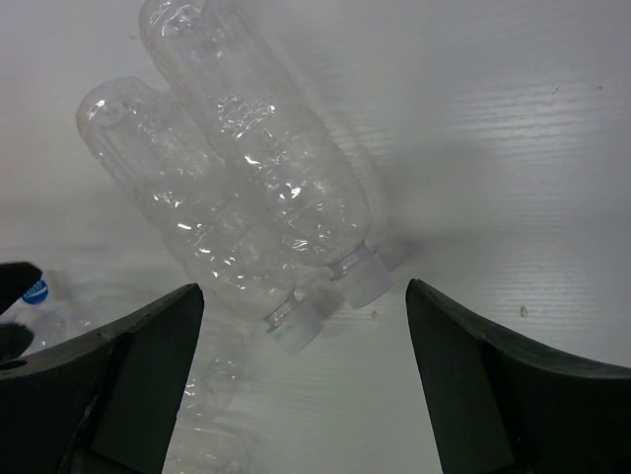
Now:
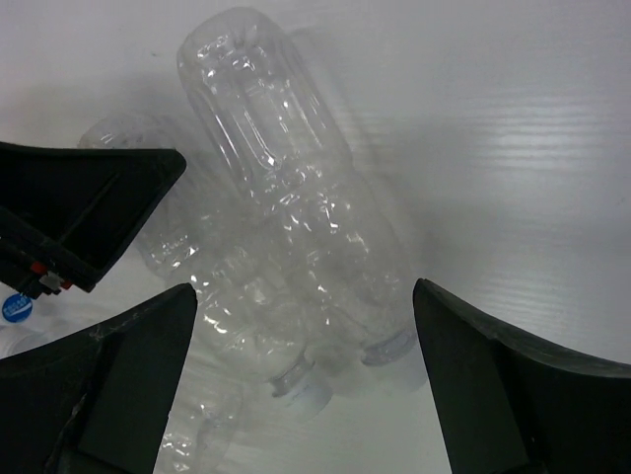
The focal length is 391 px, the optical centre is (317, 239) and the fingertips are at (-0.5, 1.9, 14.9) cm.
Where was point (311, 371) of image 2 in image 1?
[300, 308]
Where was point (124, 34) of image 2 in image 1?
[104, 22]
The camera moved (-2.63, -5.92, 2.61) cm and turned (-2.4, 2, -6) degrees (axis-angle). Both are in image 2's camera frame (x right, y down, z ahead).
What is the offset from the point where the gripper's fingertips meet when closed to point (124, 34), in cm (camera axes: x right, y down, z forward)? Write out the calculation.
Match in image 1: (104, 22)
Lens distortion: small
Corrected for the turn = (104, 22) rotated by (2.4, -2, 6) degrees = (106, -27)
Shift in y = -27 - 34 = -61 px
Pixels from centre = -27 - 239 = -266 px
Depth = (focal length · move down - pixels from centre · move ahead) / shift = (391 · (-5.92) - (-266) · 2.61) / (-61) = (-2314.72 - (-694.26)) / (-61) = -1620.46 / (-61) = 26.6 cm
Right of the camera ≈ -13.3 cm
Down from the camera ≈ -14.2 cm
Offset = (right, down, depth) - fingertips = (-13.3, -14.2, 26.6) - (-0.5, 1.9, 14.9) = (-12.8, -16.1, 11.7) cm
Is that point where the fingertips would close? no
